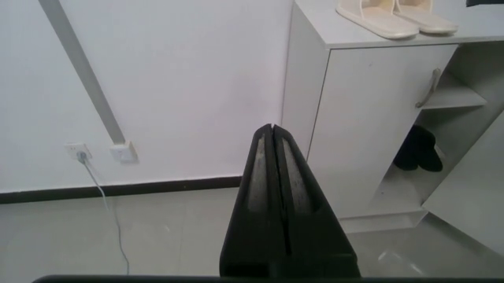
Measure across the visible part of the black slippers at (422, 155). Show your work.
Real span ≈ 13.2 cm
Edge pixels: (415, 169), (434, 136)
Span in pixels = √((434 − 415)² + (169 − 136)²) = 38 px
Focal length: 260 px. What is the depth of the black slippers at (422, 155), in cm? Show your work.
Depth = focal length × real span / span in pixels = 260 × 13.2 / 38 = 90.3 cm
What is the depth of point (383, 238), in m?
1.07
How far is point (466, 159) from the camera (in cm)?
76.7
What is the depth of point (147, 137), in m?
0.95
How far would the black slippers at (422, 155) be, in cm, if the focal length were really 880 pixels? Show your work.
Depth = focal length × real span / span in pixels = 880 × 13.2 / 38 = 305.7 cm
